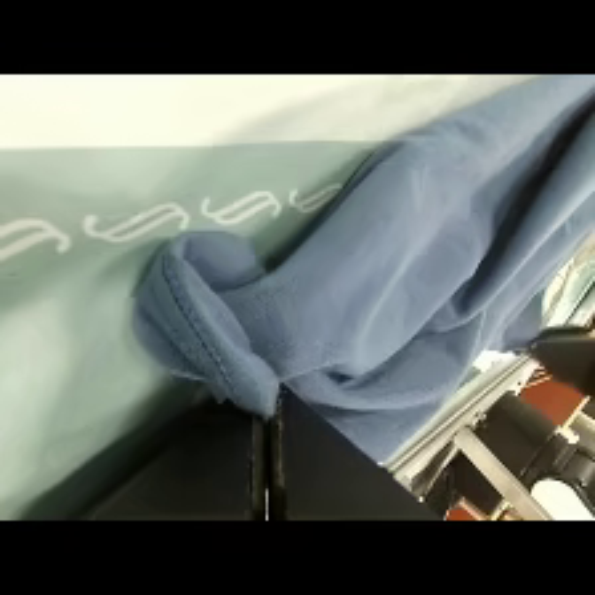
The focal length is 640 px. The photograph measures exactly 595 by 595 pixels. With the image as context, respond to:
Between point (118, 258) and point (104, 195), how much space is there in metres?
0.02

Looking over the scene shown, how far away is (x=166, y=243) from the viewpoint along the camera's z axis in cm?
16.5

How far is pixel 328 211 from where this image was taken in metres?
0.21

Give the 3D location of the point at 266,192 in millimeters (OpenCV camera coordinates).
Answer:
(-3, -33, 184)

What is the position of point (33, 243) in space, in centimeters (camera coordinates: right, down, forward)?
(-5.1, -1.4, 13.5)

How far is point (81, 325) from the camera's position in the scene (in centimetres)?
15.9

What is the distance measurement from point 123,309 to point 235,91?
0.06 meters

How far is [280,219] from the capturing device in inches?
7.76

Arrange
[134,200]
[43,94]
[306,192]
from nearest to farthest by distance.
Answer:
[43,94] < [134,200] < [306,192]

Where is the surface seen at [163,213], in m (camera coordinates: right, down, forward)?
(-0.028, -0.023, 0.158)

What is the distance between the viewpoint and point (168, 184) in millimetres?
154

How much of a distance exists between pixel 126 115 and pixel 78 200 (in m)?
0.02

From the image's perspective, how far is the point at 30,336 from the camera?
0.489 feet

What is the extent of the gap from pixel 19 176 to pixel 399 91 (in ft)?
0.42

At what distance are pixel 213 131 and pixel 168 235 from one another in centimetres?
2.9

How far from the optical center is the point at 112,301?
0.16m

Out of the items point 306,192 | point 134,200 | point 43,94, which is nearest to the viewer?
point 43,94

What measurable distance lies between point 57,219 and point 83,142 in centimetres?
1.8

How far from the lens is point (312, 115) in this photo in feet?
0.59

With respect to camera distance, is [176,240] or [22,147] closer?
[22,147]

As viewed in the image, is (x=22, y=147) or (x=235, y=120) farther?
(x=235, y=120)

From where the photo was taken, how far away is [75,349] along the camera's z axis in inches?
6.41

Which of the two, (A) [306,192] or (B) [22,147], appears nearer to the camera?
(B) [22,147]
